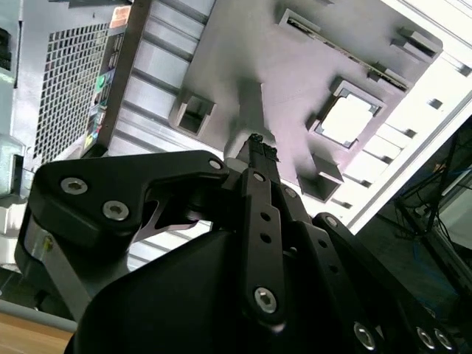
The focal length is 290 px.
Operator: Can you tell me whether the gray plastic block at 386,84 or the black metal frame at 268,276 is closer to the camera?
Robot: black metal frame
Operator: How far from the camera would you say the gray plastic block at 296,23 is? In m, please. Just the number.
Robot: 0.260
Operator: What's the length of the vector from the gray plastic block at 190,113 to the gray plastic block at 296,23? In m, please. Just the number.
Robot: 0.137
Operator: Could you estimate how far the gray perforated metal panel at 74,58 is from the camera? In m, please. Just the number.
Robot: 0.205
